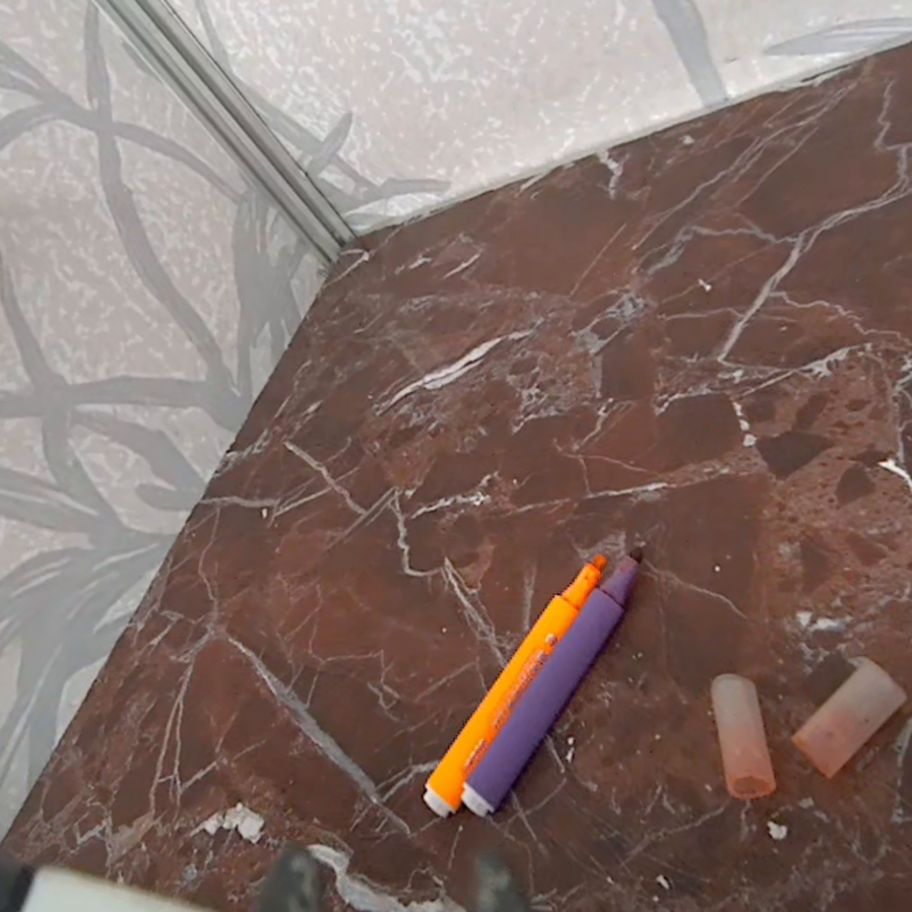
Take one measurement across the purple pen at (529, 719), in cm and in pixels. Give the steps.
True size ≈ 12.0 cm
Edges: (469, 810), (636, 558)
Apparent size = √((636 - 469)² + (810 - 558)²) = 302 px
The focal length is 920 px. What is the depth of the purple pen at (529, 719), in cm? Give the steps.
Distance from the camera = focal length · true size / apparent size = 920 · 12.0 / 302 = 36.6 cm
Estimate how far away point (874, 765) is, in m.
0.295
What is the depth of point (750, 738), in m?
0.314
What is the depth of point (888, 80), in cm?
50.6
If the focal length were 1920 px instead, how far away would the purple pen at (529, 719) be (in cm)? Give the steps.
Distance from the camera = focal length · true size / apparent size = 1920 · 12.0 / 302 = 76.3 cm
